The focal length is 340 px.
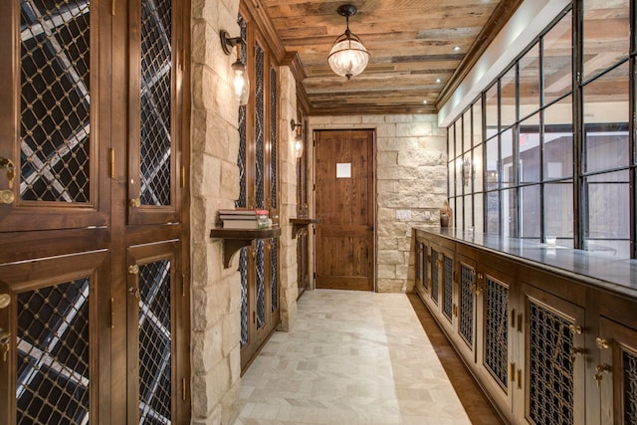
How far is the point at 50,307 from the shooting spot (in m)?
0.94

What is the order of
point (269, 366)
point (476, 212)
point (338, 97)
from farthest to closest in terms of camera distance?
1. point (338, 97)
2. point (476, 212)
3. point (269, 366)

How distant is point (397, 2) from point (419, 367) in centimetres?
277

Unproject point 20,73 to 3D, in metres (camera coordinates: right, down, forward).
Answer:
(-0.74, -0.35, 0.84)

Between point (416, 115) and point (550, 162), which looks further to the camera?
point (416, 115)

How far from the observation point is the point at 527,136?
2.71m

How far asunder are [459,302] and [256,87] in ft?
7.83

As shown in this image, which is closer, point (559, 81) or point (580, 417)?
point (580, 417)

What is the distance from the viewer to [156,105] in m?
1.43

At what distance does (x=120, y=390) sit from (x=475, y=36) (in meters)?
3.53

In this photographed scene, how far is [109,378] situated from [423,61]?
12.0 ft

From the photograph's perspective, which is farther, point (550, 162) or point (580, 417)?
point (550, 162)

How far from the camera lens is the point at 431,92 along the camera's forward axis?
174 inches

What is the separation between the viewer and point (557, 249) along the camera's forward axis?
2.03 meters

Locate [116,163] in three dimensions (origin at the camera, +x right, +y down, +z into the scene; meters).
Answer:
(-0.69, -0.17, 1.17)

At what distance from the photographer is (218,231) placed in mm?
1737

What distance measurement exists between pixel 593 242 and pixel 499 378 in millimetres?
953

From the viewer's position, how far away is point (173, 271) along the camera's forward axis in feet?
5.07

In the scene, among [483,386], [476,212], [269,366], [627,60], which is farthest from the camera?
[476,212]

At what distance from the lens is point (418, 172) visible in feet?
16.4

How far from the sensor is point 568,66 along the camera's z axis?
2131 mm

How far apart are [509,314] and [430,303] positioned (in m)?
2.16

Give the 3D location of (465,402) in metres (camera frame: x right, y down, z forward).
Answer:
(0.93, 1.20, 2.14)
